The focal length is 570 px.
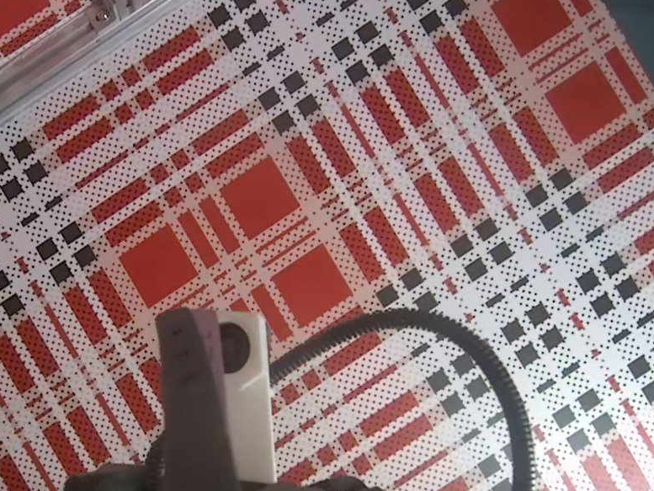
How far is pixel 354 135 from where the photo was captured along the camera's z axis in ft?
2.331

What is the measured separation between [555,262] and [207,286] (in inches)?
15.83

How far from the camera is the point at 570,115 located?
766 millimetres

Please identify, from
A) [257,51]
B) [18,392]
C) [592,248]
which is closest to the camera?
[18,392]

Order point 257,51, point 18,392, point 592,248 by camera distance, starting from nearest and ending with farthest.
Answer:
point 18,392, point 257,51, point 592,248

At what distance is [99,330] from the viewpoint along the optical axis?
0.618 metres

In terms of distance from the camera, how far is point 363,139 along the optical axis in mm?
712

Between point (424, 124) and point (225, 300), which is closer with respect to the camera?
point (225, 300)

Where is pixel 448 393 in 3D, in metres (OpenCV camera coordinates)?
(0.134, 0.163, 0.691)

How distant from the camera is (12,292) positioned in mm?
603

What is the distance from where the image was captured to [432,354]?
693mm

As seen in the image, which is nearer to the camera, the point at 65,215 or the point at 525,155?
the point at 65,215

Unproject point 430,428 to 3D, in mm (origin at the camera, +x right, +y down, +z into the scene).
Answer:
(114, 200, 681)

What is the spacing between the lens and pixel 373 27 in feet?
2.407

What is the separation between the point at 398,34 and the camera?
73.9 cm

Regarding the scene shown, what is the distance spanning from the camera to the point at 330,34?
72.2cm

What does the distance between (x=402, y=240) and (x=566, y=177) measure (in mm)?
199

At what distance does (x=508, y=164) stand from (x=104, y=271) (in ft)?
1.581

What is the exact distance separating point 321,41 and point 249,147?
143 mm

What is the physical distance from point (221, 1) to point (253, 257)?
0.284 metres

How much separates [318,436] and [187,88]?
409mm

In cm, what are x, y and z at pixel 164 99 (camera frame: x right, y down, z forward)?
(-19.3, -15.8, 67.1)

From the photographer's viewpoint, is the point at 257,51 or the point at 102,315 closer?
the point at 102,315
